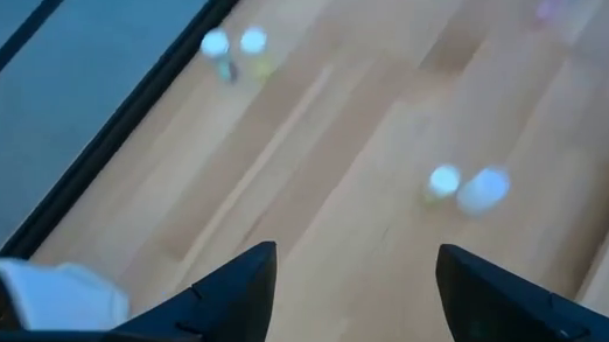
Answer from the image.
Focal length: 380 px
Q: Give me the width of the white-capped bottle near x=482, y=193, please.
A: Around 3.3 cm, I'd say.
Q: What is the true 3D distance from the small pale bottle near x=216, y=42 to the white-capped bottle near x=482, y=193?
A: Roughly 31.6 cm.
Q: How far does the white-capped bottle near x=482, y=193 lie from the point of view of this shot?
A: 35.8 cm, roughly.
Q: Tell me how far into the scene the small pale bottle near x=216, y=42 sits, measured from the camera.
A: 40.6 cm.
